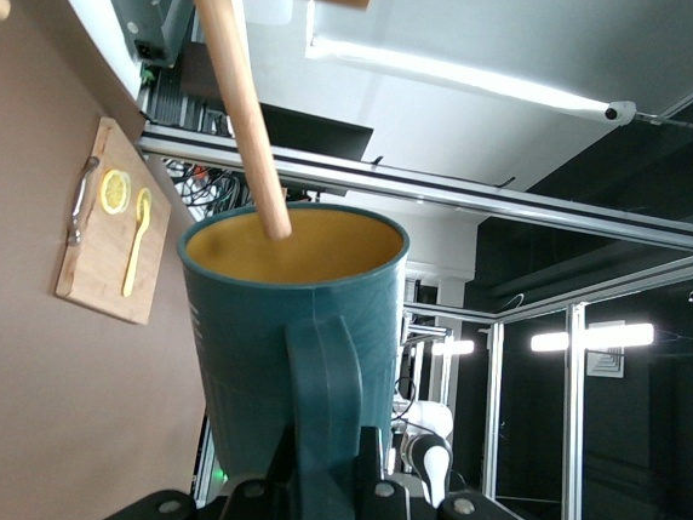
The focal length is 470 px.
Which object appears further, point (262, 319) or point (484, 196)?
point (484, 196)

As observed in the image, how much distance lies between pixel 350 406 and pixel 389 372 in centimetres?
3.7

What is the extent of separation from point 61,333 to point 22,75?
304mm

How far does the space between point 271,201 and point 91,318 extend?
24.51 inches

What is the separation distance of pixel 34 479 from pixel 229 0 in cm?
66.1

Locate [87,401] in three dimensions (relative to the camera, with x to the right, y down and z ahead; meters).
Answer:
(-0.389, 0.214, 0.706)

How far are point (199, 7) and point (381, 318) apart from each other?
0.10 metres

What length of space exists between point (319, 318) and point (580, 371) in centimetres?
153.4

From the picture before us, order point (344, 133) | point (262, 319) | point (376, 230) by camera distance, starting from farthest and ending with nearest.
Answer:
point (344, 133)
point (376, 230)
point (262, 319)

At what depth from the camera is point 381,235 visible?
18.8 centimetres

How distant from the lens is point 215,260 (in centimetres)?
17.0

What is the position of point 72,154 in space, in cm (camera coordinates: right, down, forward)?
(-32.3, -12.4, 56.2)

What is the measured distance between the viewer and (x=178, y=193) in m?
1.04

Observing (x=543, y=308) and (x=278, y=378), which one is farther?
(x=543, y=308)

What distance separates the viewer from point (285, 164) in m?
0.78

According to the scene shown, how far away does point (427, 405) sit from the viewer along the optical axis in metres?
1.18

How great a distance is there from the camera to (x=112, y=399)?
2.642 ft

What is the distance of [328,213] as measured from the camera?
0.645 feet

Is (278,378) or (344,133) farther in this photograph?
(344,133)

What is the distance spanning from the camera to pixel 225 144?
0.77 metres

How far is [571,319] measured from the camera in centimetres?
147.6

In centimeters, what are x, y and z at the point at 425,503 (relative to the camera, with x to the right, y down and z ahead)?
(2.0, 6.3, 11.8)

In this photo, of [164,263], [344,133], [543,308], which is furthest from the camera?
[543,308]
